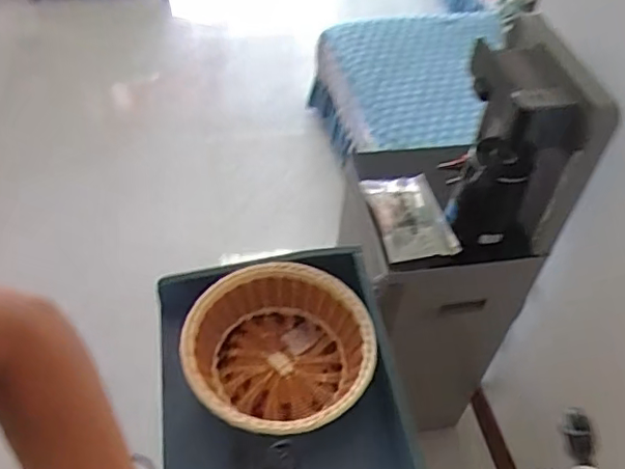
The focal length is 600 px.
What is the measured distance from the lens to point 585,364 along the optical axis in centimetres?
128.5

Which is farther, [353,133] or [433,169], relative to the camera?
[353,133]

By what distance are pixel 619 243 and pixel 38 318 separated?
3.326 feet

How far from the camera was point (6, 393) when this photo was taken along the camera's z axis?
15.89 inches

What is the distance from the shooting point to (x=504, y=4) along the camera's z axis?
259.8cm

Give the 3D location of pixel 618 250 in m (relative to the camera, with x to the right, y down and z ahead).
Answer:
(0.573, 0.030, 1.111)

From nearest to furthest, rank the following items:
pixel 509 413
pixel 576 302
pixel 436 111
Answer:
pixel 576 302
pixel 509 413
pixel 436 111

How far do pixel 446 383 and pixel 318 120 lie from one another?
1.386 metres

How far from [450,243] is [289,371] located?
0.434 metres

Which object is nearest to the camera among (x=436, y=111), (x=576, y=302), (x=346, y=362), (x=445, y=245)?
(x=346, y=362)

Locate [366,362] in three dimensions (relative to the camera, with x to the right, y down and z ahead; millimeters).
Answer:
(68, 162, 758)

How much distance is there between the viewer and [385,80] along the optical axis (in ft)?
6.854

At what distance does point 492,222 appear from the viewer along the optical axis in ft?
3.550

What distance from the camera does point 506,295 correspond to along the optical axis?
1179mm

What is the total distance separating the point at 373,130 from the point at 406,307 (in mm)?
923

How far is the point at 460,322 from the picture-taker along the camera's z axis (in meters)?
1.237

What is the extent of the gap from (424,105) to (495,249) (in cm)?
99.7

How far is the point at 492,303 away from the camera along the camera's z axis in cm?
120.0

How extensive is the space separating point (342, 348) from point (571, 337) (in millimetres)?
690

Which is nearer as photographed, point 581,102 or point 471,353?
point 581,102

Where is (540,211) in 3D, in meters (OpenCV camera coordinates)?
(0.403, -0.041, 1.053)

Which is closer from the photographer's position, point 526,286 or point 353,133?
point 526,286

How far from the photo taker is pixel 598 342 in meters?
1.253
